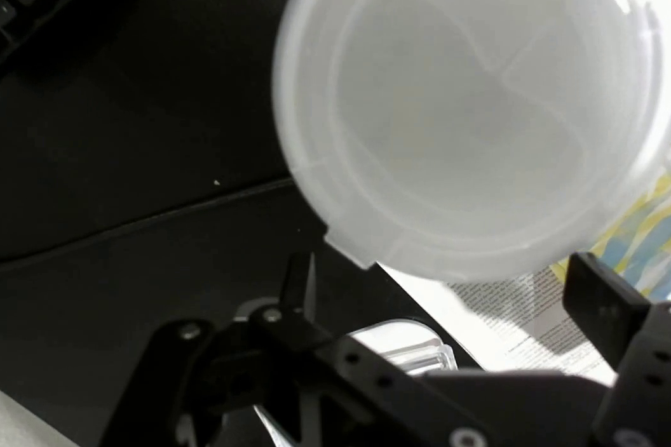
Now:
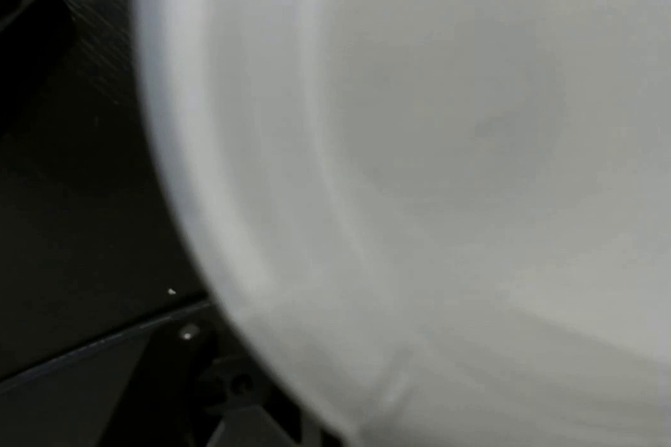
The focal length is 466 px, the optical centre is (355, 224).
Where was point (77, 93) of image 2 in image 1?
[158, 17]
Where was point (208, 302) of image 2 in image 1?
[244, 192]
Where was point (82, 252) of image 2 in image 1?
[152, 145]
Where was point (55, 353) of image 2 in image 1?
[125, 222]
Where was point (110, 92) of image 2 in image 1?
[183, 19]
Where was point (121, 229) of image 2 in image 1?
[182, 130]
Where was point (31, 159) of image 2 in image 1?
[119, 67]
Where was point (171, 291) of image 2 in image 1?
[216, 182]
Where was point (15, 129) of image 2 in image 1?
[109, 43]
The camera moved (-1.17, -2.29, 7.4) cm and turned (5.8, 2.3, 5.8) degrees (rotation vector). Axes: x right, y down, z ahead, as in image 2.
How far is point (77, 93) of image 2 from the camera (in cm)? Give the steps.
Match in image 1: (158, 17)
Lens distortion: small
With the camera's turn undone = (158, 17) rotated by (-5.8, -2.3, -5.8) degrees = (126, 89)
Shift in x = 126 − 77 = 49 px
Pixels from centre = 126 − 355 = -229 px
Depth = (focal length × move right − pixels from centre × move ahead) / shift = (466 × (-1.17) − (-229) × 7.4) / 49 = (-545.22 − (-1694.6)) / 49 = 1149.38 / 49 = 23.5 cm
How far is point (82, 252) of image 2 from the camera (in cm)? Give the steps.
Match in image 1: (152, 145)
Lens distortion: small
With the camera's turn undone = (152, 145) rotated by (-5.8, -2.3, -5.8) degrees = (127, 214)
Shift in x = 127 − 82 = 45 px
Pixels from centre = 127 − 355 = -228 px
Depth = (focal length × move right − pixels from centre × move ahead) / shift = (466 × (-1.17) − (-228) × 7.4) / 45 = (-545.22 − (-1687.2)) / 45 = 1141.98 / 45 = 25.4 cm
